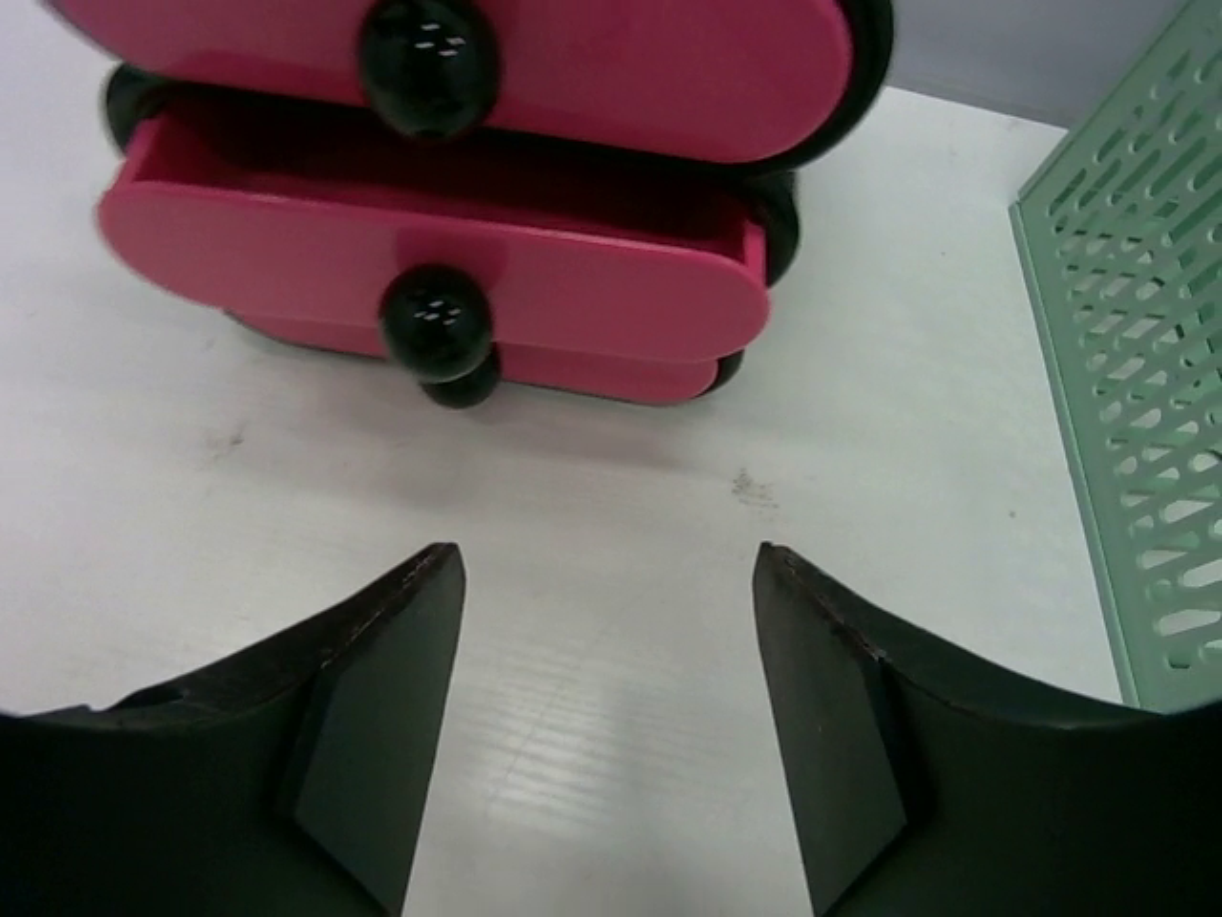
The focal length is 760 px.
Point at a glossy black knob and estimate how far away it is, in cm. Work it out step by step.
Pixel: (430, 58)
Endpoints: (361, 70), (499, 70)
Size in pixels = 499 - 361 = 138 px
True size ~ 2.7 cm
Depth = focal length * true size / size in pixels = 760 * 2.7 / 138 = 14.9 cm
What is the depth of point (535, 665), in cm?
25.2
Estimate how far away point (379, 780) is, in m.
0.102
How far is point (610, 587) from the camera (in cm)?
26.7
